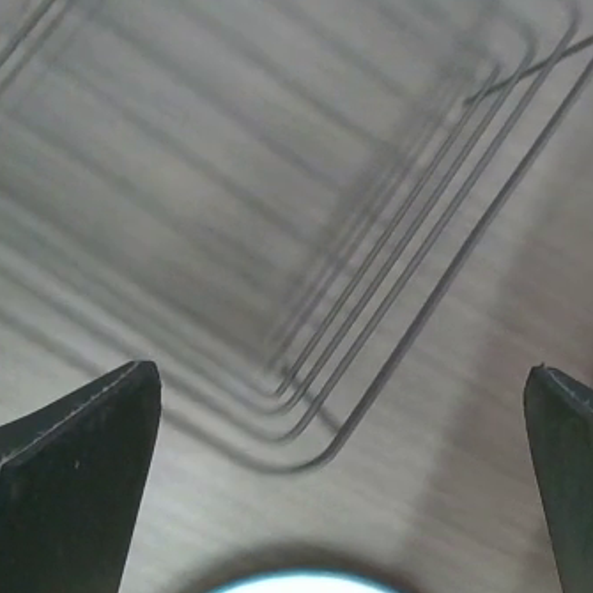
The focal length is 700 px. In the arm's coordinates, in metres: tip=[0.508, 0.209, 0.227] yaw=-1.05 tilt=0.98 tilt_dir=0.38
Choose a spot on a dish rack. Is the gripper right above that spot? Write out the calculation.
Dish rack: pixel (220, 110)
Going straight down, the gripper lands at: (261, 368)
Error right in the picture ~ -0.023 m
Error up in the picture ~ 0.130 m
Picture right, in the arm's axes = (cos(yaw), sin(yaw)) = (cos(-1.05), sin(-1.05)) = (0.498, -0.867)
Picture up, in the arm's axes = (-sin(yaw), cos(yaw)) = (0.867, 0.498)
Move = error right * picture right + error up * picture up = -0.023 * (0.498, -0.867) + 0.130 * (0.867, 0.498) = (0.101, 0.085) m
Target = tip + move = (0.508, 0.209) + (0.101, 0.085) = (0.609, 0.294) m
Length of the move = sqrt(0.101**2 + 0.085**2) = 0.132 m
Lined up (within 0.02 m)? 0.132 >= 0.02, so no
